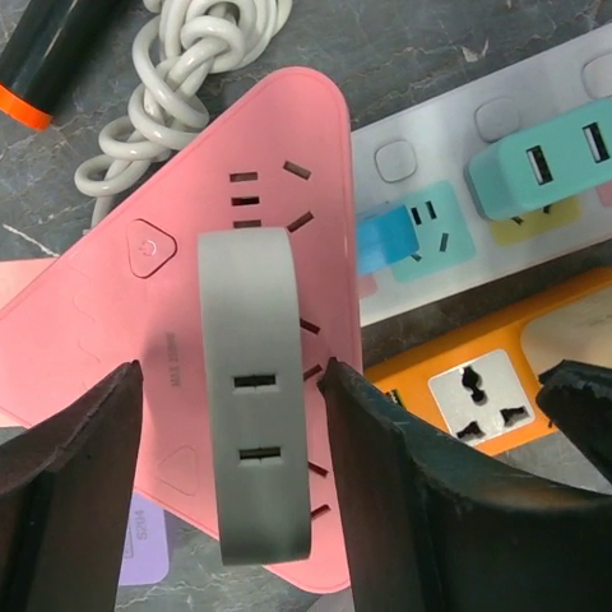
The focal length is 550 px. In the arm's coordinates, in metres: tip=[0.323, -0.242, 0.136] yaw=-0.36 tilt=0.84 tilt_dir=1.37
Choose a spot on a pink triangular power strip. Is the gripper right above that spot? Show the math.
Pink triangular power strip: at (103, 313)
Spot straight below the gripper: (234, 376)
Offset right in the picture ≈ -0.037 m
Offset up in the picture ≈ 0.017 m
Picture right, in the arm's axes = (cos(yaw), sin(yaw)) = (cos(-0.36), sin(-0.36)) = (0.936, -0.352)
Picture up, in the arm's axes = (-sin(yaw), cos(yaw)) = (0.352, 0.936)
Move = offset right × picture right + offset up × picture up = -0.037 × (0.936, -0.352) + 0.017 × (0.352, 0.936) = (-0.029, 0.029) m
Target = tip + move = (0.323, -0.242) + (-0.029, 0.029) = (0.294, -0.213) m
Length of the move = √((-0.029)² + 0.029²) = 0.041 m
Lined up (within 0.02 m)? 0.041 ≥ 0.02, so no
